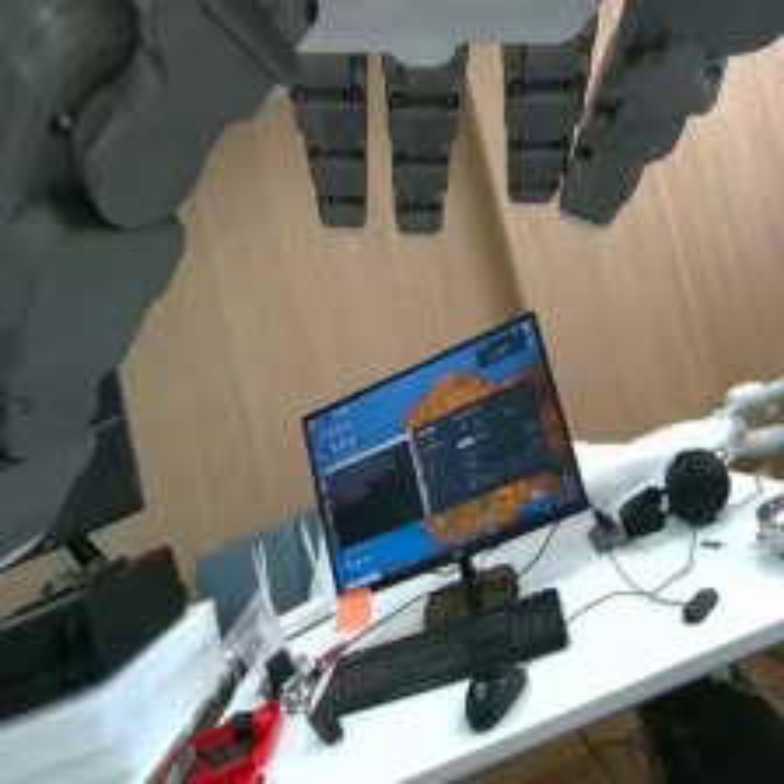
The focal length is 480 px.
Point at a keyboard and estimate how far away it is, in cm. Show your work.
Pixel: (533, 628)
Opposite edges: (331, 693), (560, 617)
Apparent size = √((560 − 331)² + (693 − 617)²) = 241 px
Real size ≈ 41.6 cm
Depth = focal length × real size ÷ apparent size = 480 × 41.6 ÷ 241 = 82.9 cm
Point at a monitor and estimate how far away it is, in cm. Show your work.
Pixel: (460, 453)
Opposite edges: (319, 509), (562, 409)
Apparent size = √((562 − 319)² + (509 − 409)²) = 263 px
Real size ≈ 54.6 cm
Depth = focal length × real size ÷ apparent size = 480 × 54.6 ÷ 263 = 99.7 cm
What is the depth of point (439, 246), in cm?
279.5
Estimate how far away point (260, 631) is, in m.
1.06
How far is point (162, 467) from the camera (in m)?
2.76
